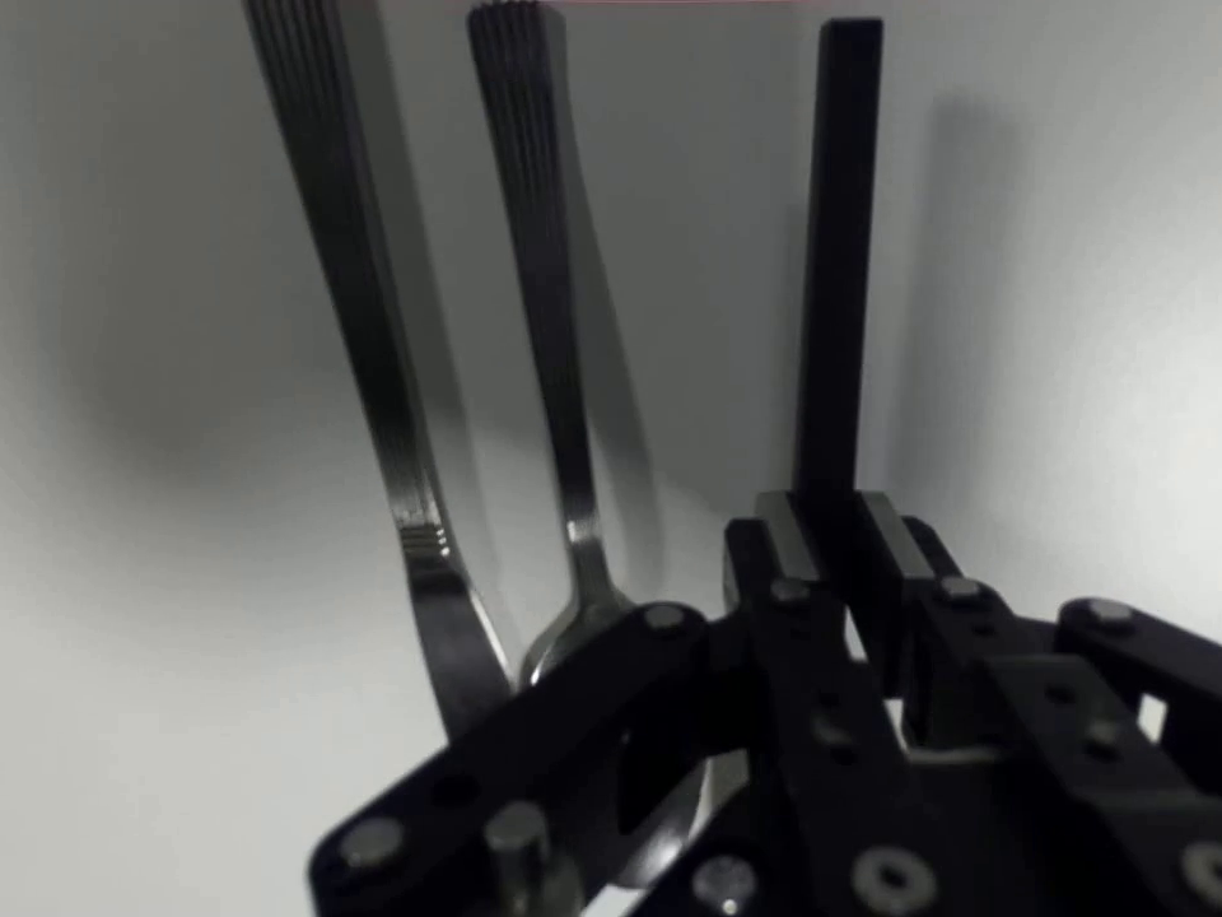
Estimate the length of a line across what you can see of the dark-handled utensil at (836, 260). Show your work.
Physical size ≈ 1.1 cm
Edge pixels: (806, 259), (868, 263)
Size in the image = √((868 − 806)² + (263 − 259)²) = 62 px
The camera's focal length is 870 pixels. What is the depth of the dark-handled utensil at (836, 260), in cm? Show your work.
Depth = focal length × physical size ÷ size in the image = 870 × 1.1 ÷ 62 = 15.4 cm
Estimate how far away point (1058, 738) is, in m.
0.088
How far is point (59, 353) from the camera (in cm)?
18.3
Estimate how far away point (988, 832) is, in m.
0.084
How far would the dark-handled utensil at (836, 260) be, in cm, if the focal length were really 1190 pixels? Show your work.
Depth = focal length × physical size ÷ size in the image = 1190 × 1.1 ÷ 62 = 21.1 cm
